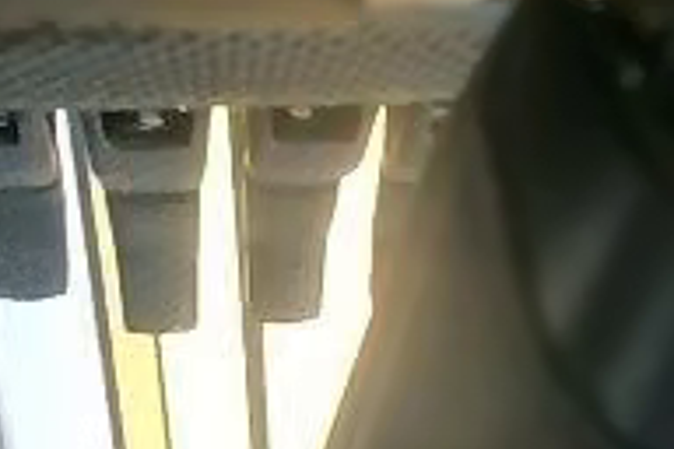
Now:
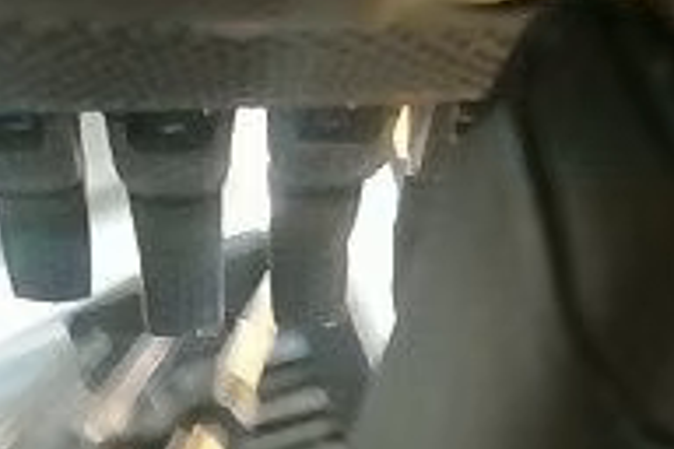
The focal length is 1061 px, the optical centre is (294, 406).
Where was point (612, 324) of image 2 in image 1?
on the gripper
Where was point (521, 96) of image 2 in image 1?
on the gripper
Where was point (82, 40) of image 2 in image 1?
on the gripper
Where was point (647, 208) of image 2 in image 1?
on the gripper
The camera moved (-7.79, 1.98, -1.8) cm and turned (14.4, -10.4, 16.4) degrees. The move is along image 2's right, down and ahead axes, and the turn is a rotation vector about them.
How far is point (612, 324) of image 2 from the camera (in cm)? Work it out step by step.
In image 1: it moves with the camera, so can't triangulate
Estimated depth ≈ 4.6 cm
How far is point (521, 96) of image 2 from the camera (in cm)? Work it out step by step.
In image 1: it moves with the camera, so can't triangulate
Estimated depth ≈ 5.2 cm
